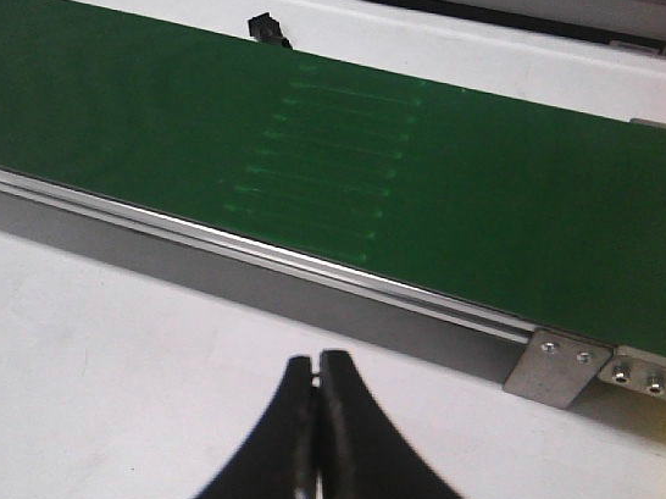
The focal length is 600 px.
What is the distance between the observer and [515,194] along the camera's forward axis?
0.317m

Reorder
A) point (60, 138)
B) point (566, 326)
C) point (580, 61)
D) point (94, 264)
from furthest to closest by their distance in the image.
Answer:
1. point (580, 61)
2. point (94, 264)
3. point (60, 138)
4. point (566, 326)

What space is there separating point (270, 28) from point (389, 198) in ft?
0.832

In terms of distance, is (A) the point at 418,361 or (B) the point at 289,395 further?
(A) the point at 418,361

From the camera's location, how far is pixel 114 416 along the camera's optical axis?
31.7cm

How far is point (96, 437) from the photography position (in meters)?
0.311

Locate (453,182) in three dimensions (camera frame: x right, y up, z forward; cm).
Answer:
(6.4, 3.6, 32.1)

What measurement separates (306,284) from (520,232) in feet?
0.405

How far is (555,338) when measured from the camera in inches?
10.84

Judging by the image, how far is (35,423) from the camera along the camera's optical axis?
1.029 feet

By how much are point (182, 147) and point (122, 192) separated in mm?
43

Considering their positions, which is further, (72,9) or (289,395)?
(72,9)

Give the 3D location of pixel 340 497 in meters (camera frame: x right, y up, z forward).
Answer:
(0.001, -0.030, 0.074)

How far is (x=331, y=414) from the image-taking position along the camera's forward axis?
0.091 meters

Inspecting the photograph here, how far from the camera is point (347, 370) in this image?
10.5 cm

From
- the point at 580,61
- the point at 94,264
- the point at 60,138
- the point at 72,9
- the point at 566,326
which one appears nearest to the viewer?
the point at 566,326

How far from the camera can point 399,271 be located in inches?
11.32

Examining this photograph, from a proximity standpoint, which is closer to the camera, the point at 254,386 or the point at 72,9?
the point at 254,386

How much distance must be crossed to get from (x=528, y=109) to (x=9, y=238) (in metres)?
0.329

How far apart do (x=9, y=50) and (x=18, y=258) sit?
133mm

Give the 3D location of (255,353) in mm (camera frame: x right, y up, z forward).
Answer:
(-44, -58, 339)

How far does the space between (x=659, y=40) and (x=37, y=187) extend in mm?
478

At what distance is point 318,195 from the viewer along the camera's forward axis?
0.314 metres
